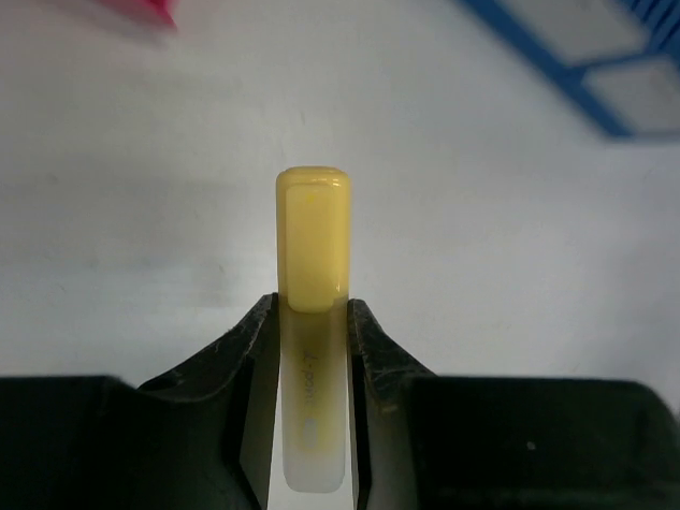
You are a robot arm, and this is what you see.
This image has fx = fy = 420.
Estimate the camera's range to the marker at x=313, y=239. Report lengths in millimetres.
135 mm or so.

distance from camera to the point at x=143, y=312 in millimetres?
228 mm or so.

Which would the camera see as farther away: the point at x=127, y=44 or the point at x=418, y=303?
It's the point at x=418, y=303.

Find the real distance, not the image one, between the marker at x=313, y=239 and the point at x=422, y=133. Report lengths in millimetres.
roughly 174 mm

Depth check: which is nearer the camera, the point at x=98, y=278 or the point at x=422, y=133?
Pretty sure it's the point at x=98, y=278.

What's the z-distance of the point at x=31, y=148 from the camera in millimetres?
The camera is 190 mm from the point at x=31, y=148.

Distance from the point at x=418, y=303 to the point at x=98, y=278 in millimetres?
Best guess: 207 mm.

